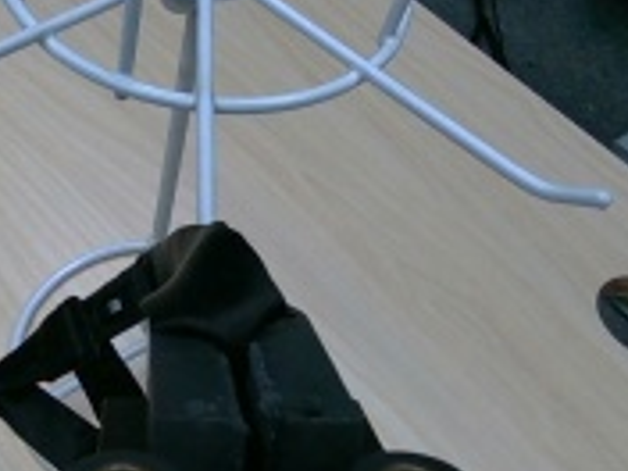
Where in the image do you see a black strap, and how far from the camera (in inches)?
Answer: (x=208, y=276), 4.1 inches
